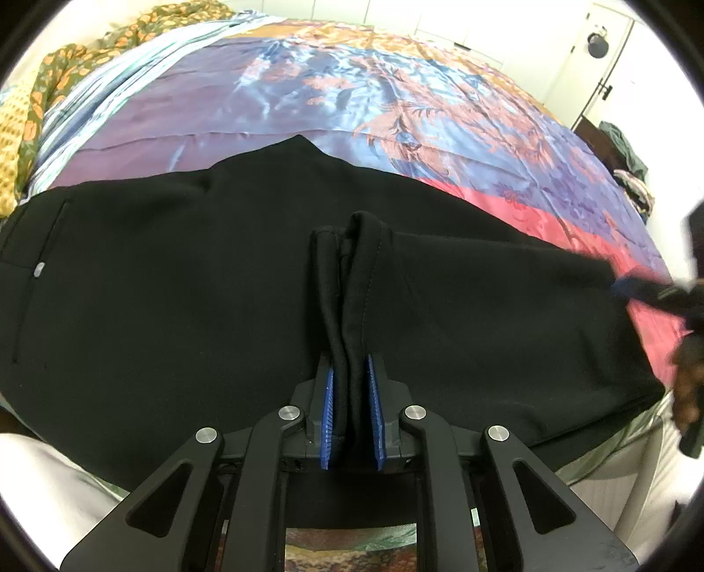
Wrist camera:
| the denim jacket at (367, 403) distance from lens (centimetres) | Not visible. |
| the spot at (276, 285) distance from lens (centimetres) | 13.6 |
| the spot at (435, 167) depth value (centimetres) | 24.7 |
